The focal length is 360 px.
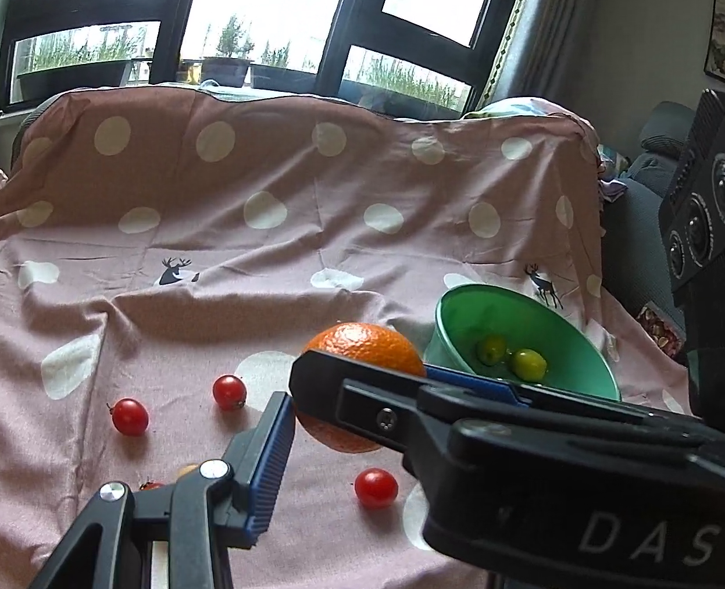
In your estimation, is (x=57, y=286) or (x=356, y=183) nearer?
(x=57, y=286)

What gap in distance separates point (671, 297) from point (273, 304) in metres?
0.795

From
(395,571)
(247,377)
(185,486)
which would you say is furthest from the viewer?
(247,377)

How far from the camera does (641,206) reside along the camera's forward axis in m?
0.710

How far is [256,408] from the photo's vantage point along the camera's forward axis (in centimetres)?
27.3

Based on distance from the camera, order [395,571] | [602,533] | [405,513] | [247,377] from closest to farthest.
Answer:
1. [602,533]
2. [395,571]
3. [405,513]
4. [247,377]

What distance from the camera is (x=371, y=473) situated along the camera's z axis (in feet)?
0.733

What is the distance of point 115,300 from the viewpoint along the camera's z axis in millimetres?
284

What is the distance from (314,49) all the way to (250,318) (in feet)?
3.875

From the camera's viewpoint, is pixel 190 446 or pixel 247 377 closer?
pixel 190 446

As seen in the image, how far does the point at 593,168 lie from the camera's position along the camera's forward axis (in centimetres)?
65.2

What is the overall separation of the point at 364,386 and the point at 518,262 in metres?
0.615

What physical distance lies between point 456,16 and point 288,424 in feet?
5.305

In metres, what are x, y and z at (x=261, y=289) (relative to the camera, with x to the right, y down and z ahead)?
(-0.105, -0.006, 0.365)

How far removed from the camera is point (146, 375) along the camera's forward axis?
0.264m

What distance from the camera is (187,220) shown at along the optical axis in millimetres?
471

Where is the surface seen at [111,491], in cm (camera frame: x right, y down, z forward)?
(-6.0, 4.6, 6.0)

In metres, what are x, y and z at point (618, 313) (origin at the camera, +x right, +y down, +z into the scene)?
(0.544, 0.033, 0.617)

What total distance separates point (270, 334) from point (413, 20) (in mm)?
1357

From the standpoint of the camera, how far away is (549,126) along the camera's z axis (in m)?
0.654

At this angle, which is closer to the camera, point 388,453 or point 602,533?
point 602,533

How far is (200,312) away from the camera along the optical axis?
31.7cm

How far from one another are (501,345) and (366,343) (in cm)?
30.6
